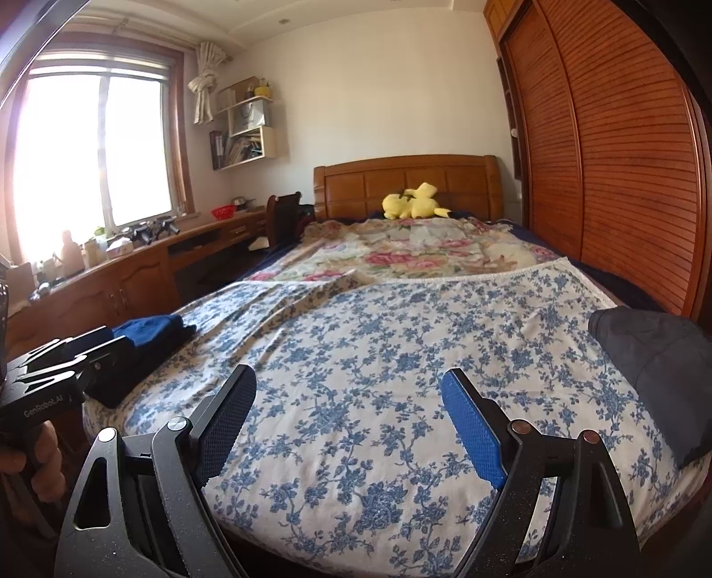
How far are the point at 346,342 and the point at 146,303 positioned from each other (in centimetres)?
110.4

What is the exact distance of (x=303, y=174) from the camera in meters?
2.135

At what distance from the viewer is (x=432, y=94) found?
1631 millimetres

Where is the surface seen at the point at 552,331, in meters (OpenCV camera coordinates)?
(0.455, 0.082, 0.484)

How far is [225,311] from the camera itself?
2.709ft

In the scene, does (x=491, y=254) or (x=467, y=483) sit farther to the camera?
(x=491, y=254)

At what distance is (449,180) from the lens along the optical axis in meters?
1.801

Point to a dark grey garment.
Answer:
(658, 369)

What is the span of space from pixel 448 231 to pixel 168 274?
5.228 feet

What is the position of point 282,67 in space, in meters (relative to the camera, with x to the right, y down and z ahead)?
(-0.582, -2.013, 1.758)

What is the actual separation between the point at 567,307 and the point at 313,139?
214.4cm

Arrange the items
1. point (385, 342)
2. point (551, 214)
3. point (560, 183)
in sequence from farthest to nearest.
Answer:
point (551, 214) → point (560, 183) → point (385, 342)

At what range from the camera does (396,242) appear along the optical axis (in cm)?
151.9

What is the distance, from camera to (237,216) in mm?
1959

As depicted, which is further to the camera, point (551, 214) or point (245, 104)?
point (245, 104)

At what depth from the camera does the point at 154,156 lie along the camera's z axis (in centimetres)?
149.1

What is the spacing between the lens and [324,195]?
81.45 inches

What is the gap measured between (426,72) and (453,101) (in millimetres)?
322
